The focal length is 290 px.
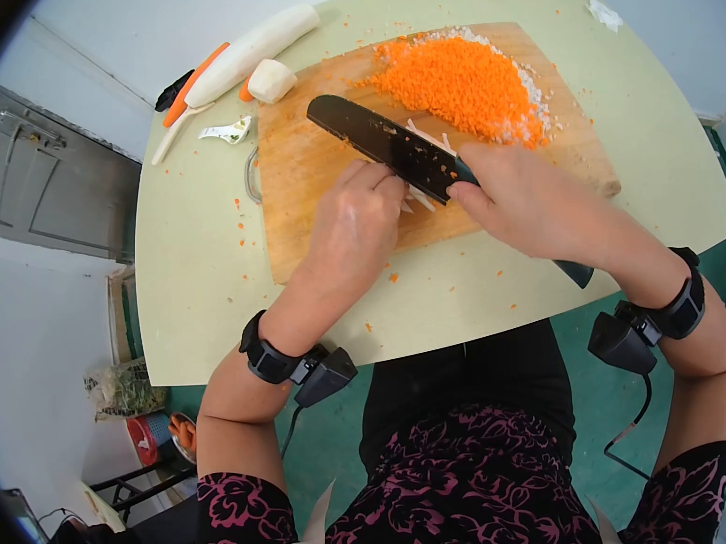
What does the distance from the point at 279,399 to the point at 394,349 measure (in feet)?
0.396

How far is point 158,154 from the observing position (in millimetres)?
378

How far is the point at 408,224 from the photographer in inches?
10.00

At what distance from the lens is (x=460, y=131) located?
0.819 ft

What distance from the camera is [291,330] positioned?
21.7 centimetres

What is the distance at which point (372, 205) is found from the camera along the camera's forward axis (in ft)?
0.598

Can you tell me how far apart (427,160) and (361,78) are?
17.6 centimetres

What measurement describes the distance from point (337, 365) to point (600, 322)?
21.0 centimetres

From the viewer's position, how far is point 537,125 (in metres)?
0.224

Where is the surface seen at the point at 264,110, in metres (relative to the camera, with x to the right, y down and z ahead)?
(-0.132, -0.208, 0.318)

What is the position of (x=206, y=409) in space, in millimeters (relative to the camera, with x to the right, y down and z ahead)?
(-164, 140, 242)

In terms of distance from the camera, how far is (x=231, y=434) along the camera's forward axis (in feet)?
0.705

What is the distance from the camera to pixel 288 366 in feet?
0.750

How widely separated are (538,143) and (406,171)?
14.1 centimetres

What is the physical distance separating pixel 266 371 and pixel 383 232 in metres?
0.151

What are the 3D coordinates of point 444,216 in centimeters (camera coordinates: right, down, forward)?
(7.2, -4.9, 24.6)

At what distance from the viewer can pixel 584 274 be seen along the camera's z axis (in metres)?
0.164
